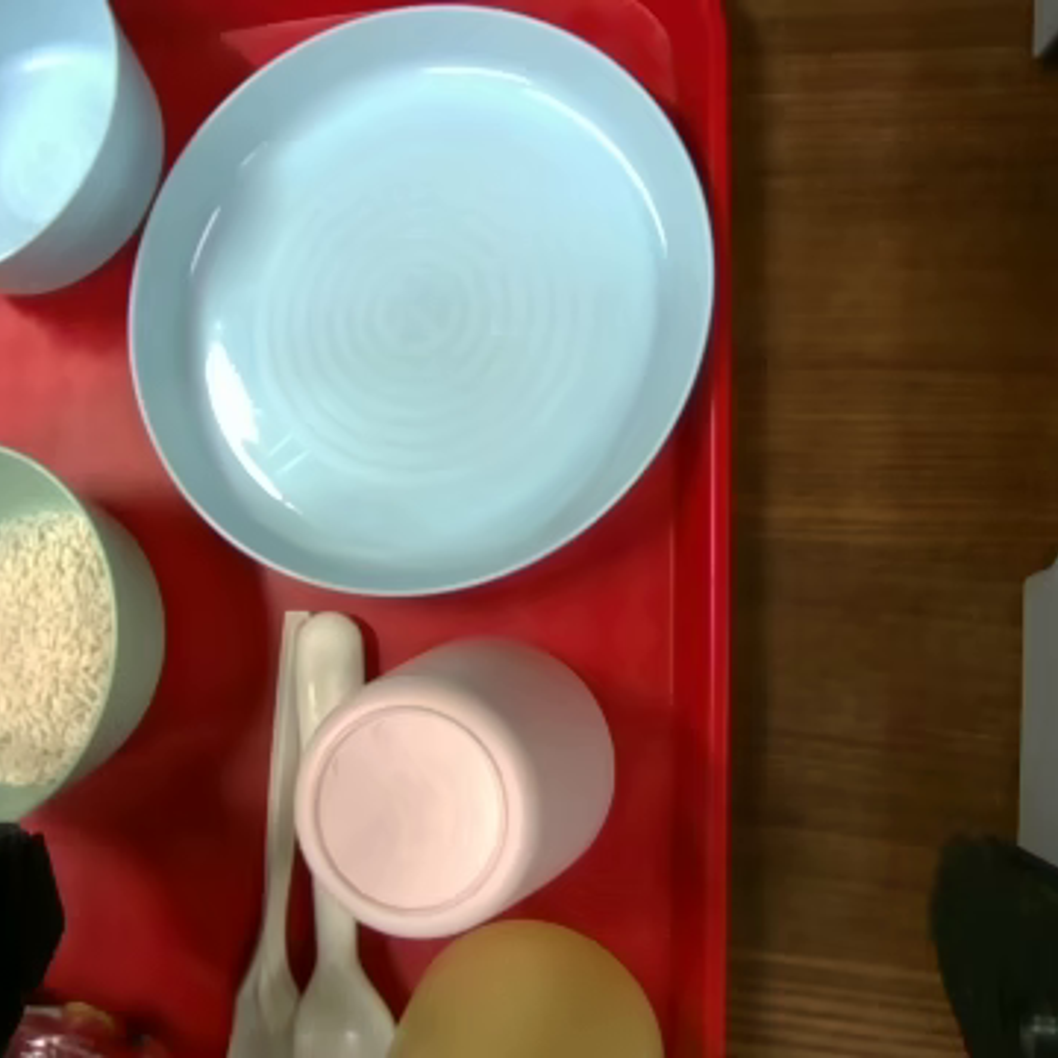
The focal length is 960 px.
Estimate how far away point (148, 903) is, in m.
0.31
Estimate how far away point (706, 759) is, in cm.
26.5
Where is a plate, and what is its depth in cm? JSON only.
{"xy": [421, 295], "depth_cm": 30.9}
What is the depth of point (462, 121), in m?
0.31
